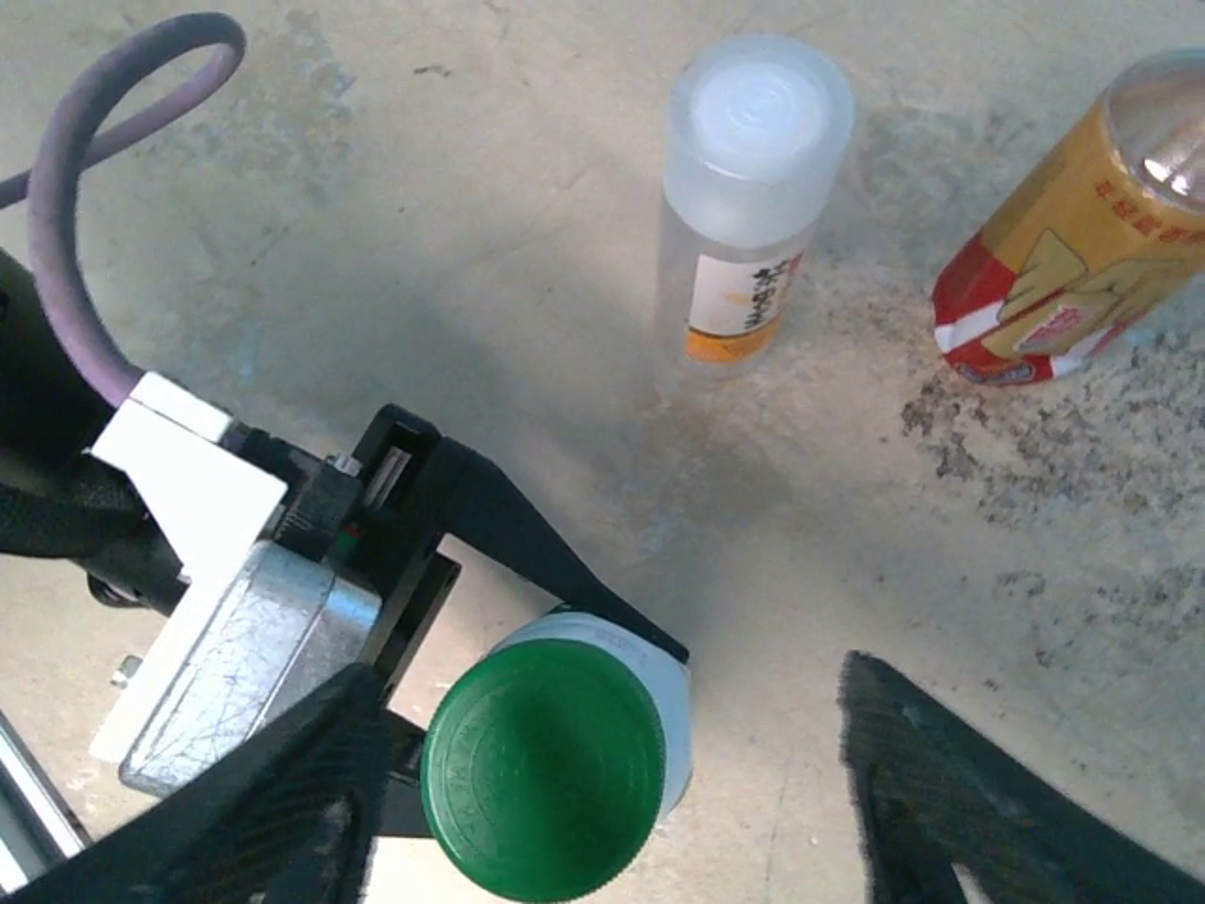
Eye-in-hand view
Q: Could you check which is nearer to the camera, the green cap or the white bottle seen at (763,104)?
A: green cap
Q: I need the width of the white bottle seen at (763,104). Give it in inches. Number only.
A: 2.0
